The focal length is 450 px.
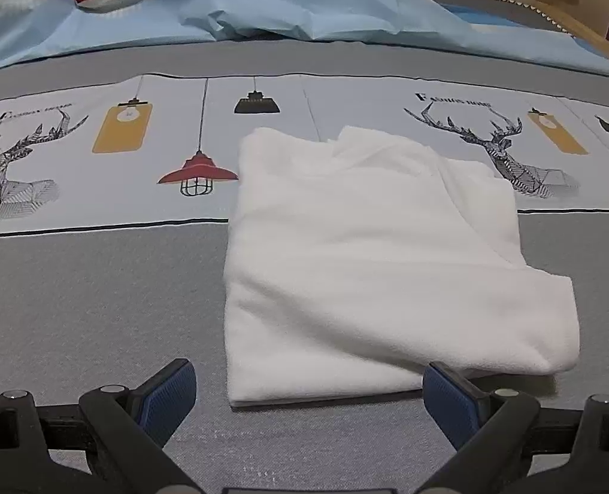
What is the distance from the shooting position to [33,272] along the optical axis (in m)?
0.335

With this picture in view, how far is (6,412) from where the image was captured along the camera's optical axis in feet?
0.257

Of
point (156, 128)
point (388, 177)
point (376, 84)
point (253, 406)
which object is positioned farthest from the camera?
point (376, 84)

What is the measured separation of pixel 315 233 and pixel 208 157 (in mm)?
193

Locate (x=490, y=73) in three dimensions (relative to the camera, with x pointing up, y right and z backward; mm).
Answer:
(321, 338, -728)

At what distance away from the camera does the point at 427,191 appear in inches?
14.71

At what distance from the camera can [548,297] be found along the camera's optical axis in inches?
11.25

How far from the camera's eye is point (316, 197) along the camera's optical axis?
366mm

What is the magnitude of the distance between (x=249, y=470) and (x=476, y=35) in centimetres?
92.3

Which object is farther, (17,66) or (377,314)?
(17,66)

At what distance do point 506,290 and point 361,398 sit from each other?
0.127 meters

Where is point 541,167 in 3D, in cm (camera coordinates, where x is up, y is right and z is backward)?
(10.4, 30.2, -51.2)

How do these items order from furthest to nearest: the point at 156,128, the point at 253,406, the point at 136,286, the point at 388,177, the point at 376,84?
the point at 376,84 > the point at 156,128 > the point at 388,177 > the point at 136,286 > the point at 253,406

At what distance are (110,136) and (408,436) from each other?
44.8 cm

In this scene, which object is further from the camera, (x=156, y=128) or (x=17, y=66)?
(x=17, y=66)

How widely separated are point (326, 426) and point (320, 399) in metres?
0.018

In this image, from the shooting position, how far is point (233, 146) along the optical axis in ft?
1.580

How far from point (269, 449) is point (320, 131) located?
1.233 feet

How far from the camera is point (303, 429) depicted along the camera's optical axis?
264mm

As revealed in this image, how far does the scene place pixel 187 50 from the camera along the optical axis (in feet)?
2.251

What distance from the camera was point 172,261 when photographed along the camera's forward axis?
357 millimetres

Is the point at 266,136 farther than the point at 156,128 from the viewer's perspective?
No

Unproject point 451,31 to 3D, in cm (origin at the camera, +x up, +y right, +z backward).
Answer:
(42.7, 28.5, -77.7)
